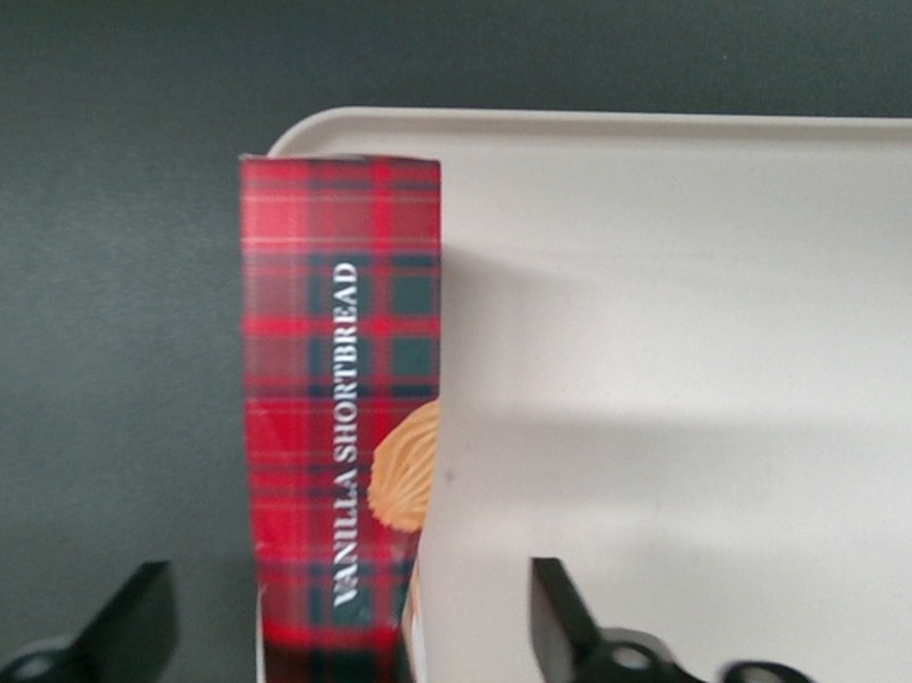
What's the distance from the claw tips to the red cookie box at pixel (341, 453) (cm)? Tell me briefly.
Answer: Around 5.1 cm, I'd say.
